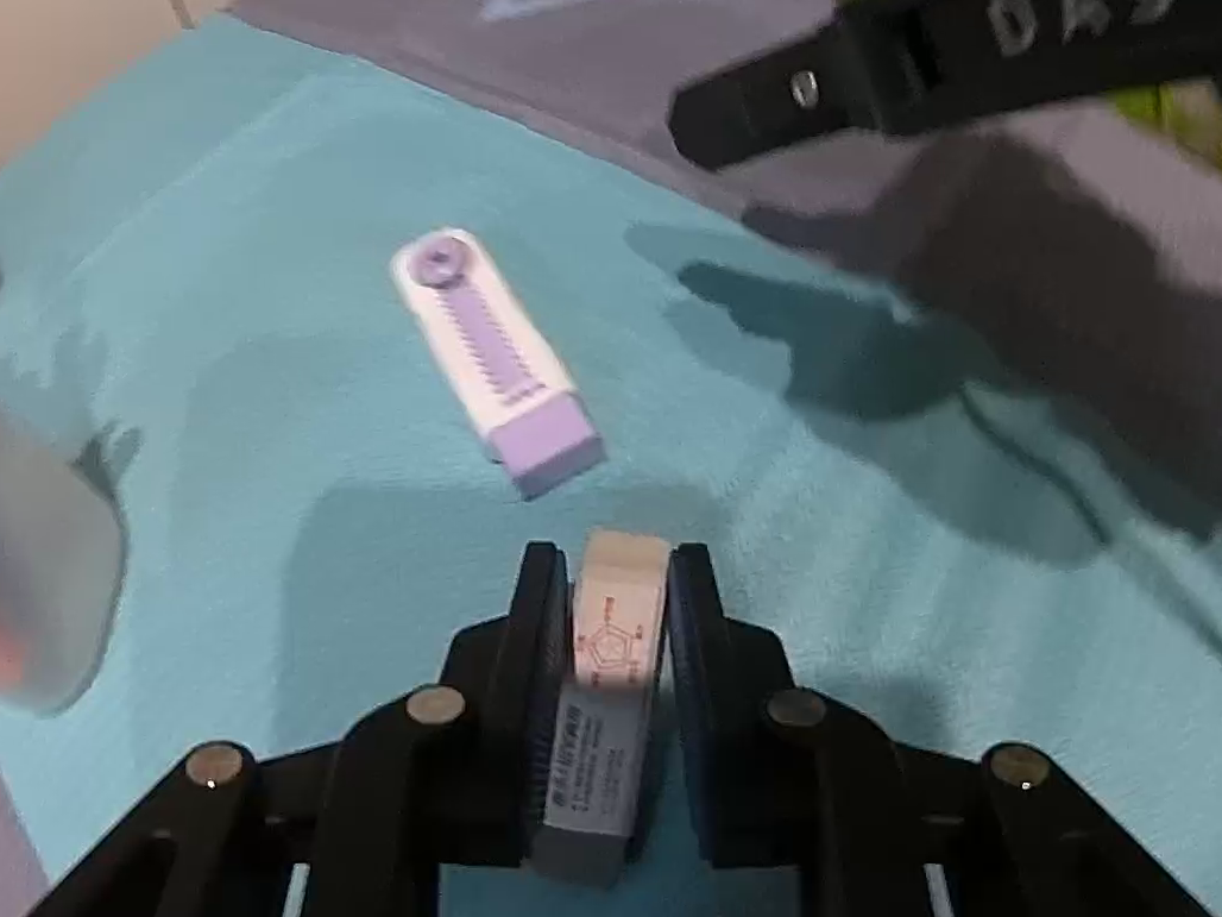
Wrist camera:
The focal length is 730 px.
What's the actual width across the white-and-purple correction tape at (498, 364)? -> 0.023 metres
What's the camera depth reading for the white-and-purple correction tape at (498, 364)? -> 0.158 metres
how far apart the white-and-purple correction tape at (498, 364) and the desk at (290, 441) -> 0.059 metres
